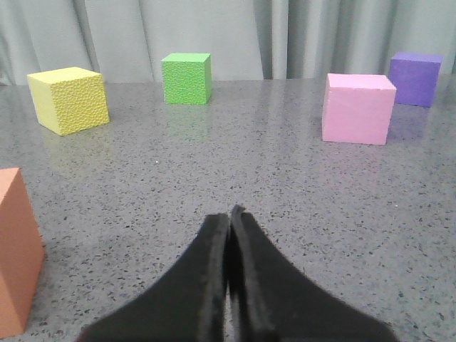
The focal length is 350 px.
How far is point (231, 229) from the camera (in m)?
0.111
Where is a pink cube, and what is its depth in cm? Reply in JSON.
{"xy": [358, 102], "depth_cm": 35.1}
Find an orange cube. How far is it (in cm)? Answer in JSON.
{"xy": [21, 247], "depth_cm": 18.2}
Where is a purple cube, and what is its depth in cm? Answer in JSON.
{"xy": [414, 71], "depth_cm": 46.7}
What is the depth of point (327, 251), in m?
0.220
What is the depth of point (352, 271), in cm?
20.5
